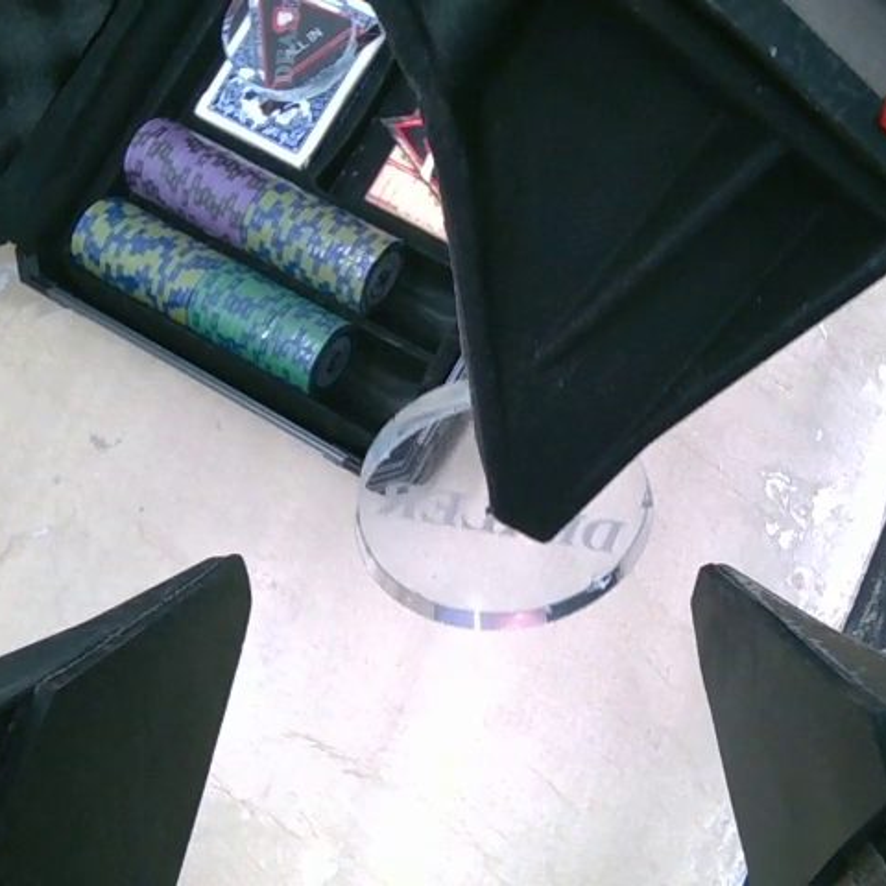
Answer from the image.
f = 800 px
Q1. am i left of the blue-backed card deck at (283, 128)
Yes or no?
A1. No

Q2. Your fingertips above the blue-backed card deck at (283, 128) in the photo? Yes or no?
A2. No

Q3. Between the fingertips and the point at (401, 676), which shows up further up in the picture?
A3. The fingertips

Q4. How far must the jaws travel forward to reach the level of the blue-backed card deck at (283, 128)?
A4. 11.6 inches

